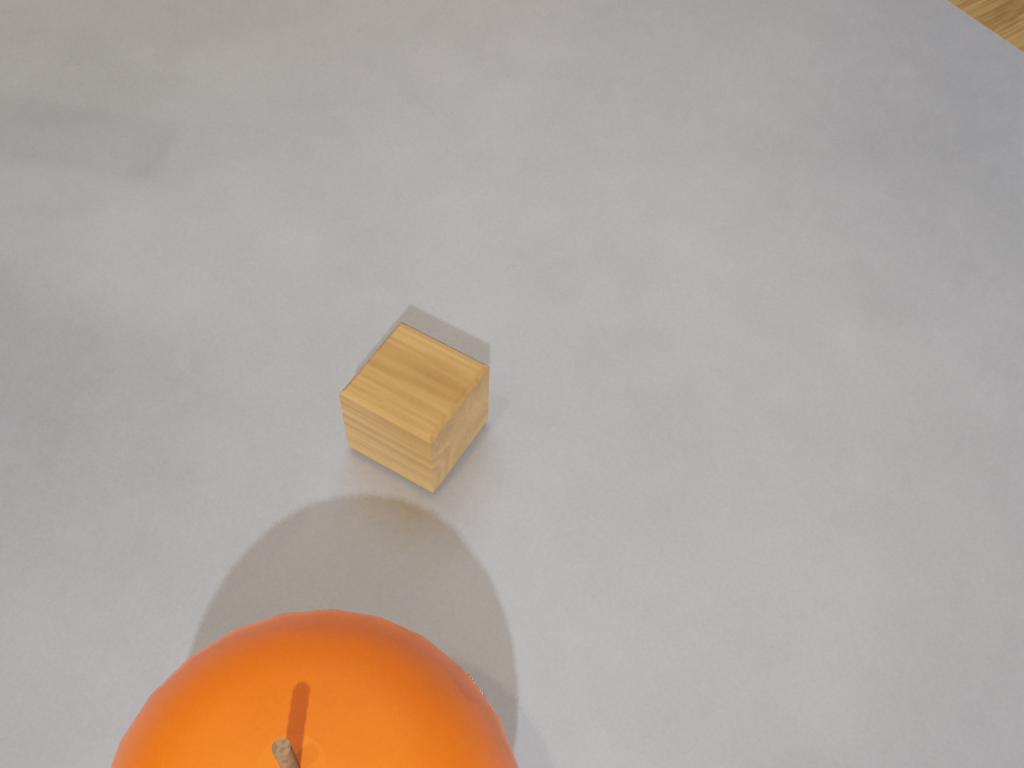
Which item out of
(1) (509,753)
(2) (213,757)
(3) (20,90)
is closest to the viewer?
(2) (213,757)

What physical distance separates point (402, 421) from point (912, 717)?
122 millimetres

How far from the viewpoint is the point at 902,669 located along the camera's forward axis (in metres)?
0.227

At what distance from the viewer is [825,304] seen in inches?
11.15

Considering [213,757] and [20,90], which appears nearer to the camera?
[213,757]

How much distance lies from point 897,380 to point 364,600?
0.143 metres

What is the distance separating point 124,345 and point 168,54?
112 mm

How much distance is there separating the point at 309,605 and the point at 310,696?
0.074 m

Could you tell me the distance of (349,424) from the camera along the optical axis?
0.243 m

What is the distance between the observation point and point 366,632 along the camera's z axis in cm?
17.1

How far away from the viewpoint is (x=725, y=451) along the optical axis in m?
0.256

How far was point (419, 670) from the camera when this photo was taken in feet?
0.548

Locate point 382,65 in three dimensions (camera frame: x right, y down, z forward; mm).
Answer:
(-40, -99, 332)

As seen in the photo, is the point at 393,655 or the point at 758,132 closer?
the point at 393,655

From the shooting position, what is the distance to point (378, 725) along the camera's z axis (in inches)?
6.12

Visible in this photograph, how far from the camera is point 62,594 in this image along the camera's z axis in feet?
0.753

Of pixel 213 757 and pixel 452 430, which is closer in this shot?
pixel 213 757

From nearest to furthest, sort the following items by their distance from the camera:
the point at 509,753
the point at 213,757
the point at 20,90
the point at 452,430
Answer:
1. the point at 213,757
2. the point at 509,753
3. the point at 452,430
4. the point at 20,90

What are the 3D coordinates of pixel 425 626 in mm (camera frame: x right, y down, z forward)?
(-18, 52, 228)

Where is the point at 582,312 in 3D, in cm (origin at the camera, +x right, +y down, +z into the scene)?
(1.8, -1.9, 27.9)

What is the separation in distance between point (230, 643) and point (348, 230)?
148 millimetres

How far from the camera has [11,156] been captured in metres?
0.304
